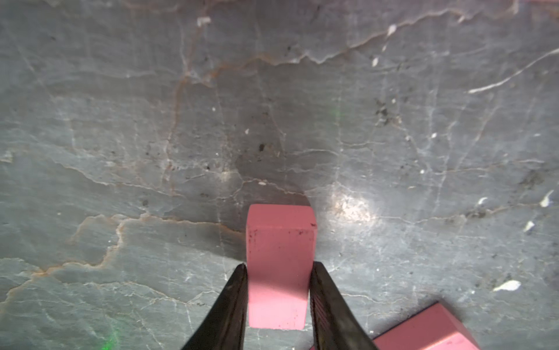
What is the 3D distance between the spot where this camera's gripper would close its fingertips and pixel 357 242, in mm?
42

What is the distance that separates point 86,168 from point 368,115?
0.121 m

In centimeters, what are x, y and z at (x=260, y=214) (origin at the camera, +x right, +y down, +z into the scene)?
(-0.8, 1.9, 8.3)

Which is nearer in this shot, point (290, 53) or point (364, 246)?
point (290, 53)

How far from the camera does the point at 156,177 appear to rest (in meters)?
0.087

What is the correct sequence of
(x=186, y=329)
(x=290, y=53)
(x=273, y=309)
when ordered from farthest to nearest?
(x=186, y=329)
(x=273, y=309)
(x=290, y=53)

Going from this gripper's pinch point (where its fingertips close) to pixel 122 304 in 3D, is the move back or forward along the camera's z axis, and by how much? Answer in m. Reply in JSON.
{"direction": "forward", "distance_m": 0.023}

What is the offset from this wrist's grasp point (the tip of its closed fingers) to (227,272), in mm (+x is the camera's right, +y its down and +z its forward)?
(-28, 3, 11)

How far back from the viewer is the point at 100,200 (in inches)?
3.60

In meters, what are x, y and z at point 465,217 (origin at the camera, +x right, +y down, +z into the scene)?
(0.088, 0.022, 0.091)

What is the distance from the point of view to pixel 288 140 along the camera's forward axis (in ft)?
0.261

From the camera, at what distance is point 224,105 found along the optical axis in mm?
75

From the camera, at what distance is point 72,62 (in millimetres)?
70

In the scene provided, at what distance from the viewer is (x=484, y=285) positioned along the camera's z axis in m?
0.107

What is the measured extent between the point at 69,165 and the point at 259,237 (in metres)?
0.089

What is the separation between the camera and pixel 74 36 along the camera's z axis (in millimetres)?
67

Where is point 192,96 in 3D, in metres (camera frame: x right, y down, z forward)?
(-0.033, -0.026, 0.074)

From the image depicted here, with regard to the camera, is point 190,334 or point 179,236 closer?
point 179,236

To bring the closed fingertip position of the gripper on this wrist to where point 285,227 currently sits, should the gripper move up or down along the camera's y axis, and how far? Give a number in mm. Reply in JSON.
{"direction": "up", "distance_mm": 29}

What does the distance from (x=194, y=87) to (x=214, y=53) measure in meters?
0.014

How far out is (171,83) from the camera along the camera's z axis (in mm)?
72

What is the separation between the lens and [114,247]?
0.102 metres

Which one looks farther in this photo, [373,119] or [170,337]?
[170,337]

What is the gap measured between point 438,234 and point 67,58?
17.0 cm

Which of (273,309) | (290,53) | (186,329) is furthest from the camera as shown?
(186,329)

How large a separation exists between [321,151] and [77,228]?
126mm

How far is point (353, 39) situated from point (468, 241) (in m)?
0.106
